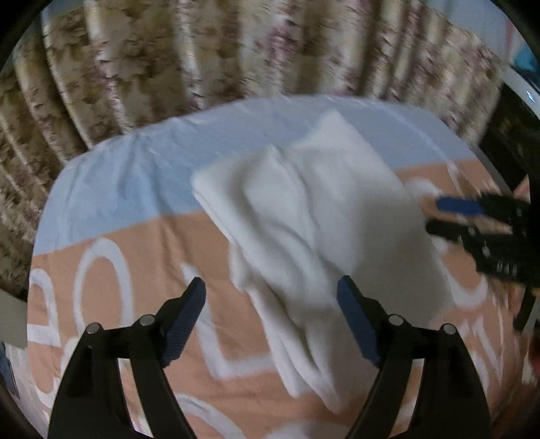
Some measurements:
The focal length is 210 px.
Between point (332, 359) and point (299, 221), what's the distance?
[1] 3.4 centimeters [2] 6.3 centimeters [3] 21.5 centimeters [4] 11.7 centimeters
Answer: 4
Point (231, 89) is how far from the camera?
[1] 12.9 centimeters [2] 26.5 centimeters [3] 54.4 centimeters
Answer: 3
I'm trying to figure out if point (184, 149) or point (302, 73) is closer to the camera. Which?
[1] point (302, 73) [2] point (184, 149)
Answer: 2
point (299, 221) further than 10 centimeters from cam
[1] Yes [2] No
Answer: 1
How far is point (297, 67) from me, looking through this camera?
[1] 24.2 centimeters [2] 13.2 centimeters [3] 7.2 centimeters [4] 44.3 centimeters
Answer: 4
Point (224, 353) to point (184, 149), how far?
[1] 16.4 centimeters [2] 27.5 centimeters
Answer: 2
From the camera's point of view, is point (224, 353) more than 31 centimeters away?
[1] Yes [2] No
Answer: 2
